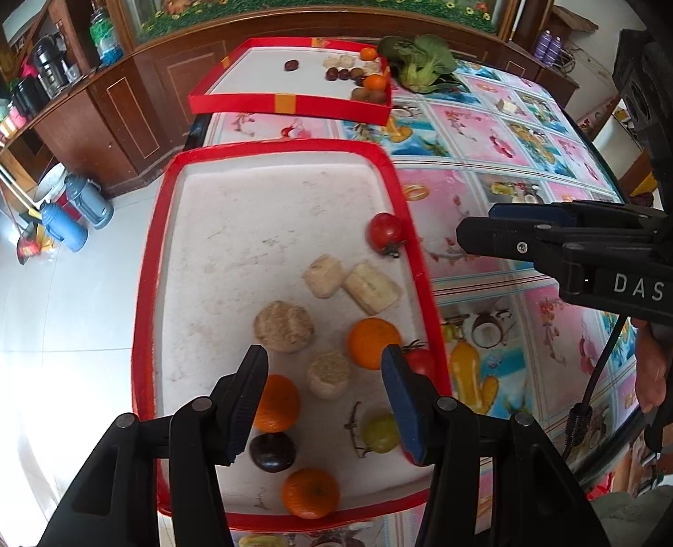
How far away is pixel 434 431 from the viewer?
2.65 inches

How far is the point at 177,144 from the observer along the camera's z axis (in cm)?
119.5

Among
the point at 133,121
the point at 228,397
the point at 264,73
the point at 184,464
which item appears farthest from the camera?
the point at 133,121

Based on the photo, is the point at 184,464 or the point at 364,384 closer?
the point at 184,464

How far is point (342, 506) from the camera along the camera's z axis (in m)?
0.13

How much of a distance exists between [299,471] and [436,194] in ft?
0.88

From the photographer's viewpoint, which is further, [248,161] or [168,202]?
[248,161]

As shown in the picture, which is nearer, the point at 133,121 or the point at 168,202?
the point at 168,202

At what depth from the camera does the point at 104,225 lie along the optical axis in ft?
3.52

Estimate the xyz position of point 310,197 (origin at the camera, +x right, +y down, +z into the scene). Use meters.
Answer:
(-0.023, -0.068, 0.238)

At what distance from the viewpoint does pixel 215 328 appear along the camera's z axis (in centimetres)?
18.0

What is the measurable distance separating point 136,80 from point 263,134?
3.846 ft

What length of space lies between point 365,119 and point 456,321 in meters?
0.25

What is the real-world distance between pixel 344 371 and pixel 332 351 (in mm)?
15

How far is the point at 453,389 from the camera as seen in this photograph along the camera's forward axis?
7.23 inches

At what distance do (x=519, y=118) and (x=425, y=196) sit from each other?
358 mm

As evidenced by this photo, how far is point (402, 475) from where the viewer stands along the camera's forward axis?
149mm

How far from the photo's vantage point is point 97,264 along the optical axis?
0.98 metres

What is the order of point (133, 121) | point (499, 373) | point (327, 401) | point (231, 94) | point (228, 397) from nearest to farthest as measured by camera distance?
point (228, 397)
point (327, 401)
point (499, 373)
point (231, 94)
point (133, 121)

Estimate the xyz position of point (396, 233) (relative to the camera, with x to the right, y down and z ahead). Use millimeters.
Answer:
(45, -30, 203)

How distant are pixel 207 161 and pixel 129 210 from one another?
1334 millimetres

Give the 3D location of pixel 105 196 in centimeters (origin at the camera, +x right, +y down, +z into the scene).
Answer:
(-131.9, -45.9, 110.8)

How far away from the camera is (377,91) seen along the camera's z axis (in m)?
0.30
